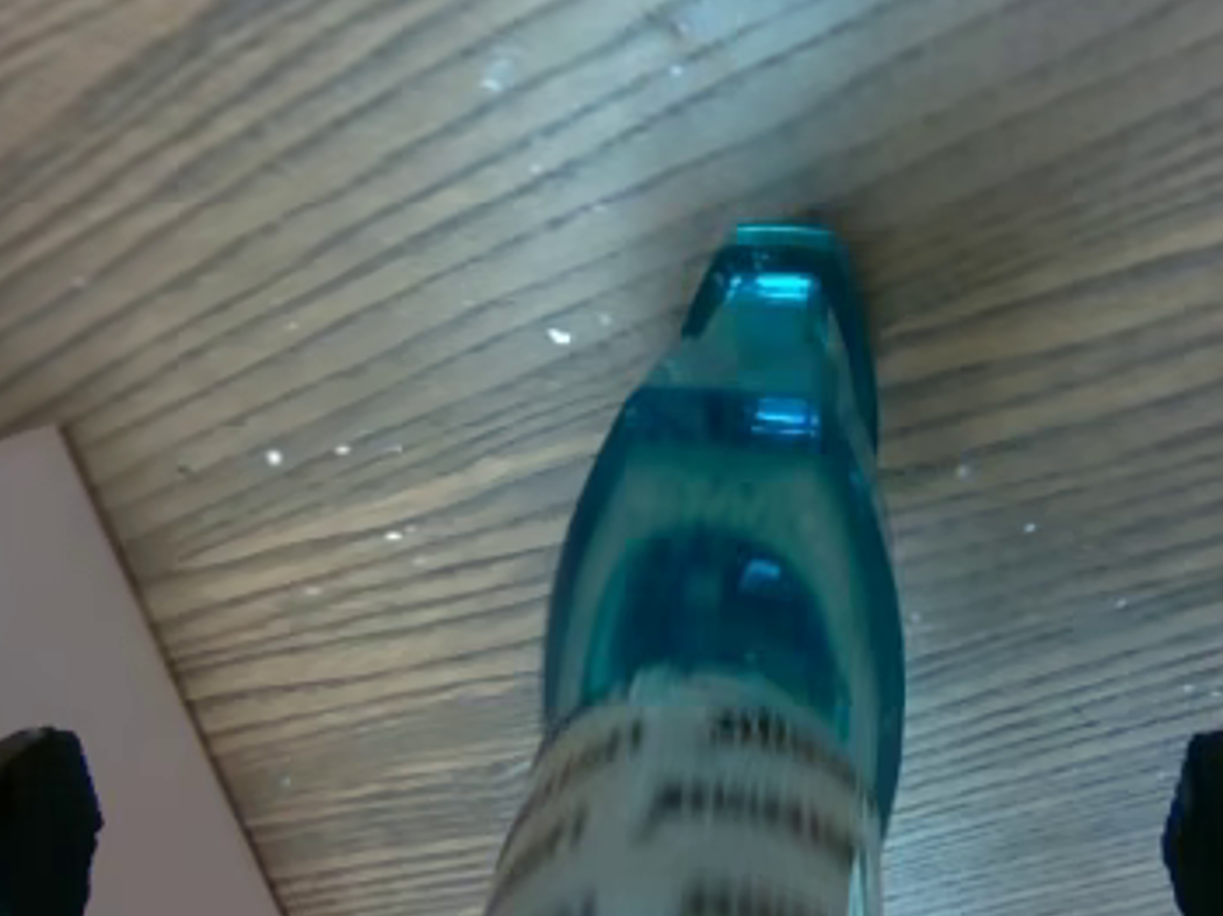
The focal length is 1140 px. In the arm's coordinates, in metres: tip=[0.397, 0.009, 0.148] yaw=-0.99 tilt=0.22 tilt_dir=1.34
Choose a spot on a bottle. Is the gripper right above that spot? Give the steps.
Bottle: at (683, 896)
Spot straight below the gripper: (613, 797)
Offset right in the picture ≈ 0.007 m
Offset up in the picture ≈ 0.005 m (as if seen from straight overhead; perspective puts the point's pixel below the landing spot)
Picture right, in the arm's axes = (cos(yaw), sin(yaw)) = (cos(-0.99), sin(-0.99)) = (0.549, -0.836)
Picture up, in the arm's axes = (-sin(yaw), cos(yaw)) = (0.836, 0.549)
Move = offset right * picture right + offset up * picture up = 0.007 * (0.549, -0.836) + 0.005 * (0.836, 0.549) = (0.008, -0.003) m
New position = tip + move = (0.397, 0.009) + (0.008, -0.003) = (0.405, 0.006) m
Length of the move = sqrt(0.008^2 + (-0.003)^2) = 0.009 m
Lined up (within 0.02 m)? 0.009 < 0.02, so yes
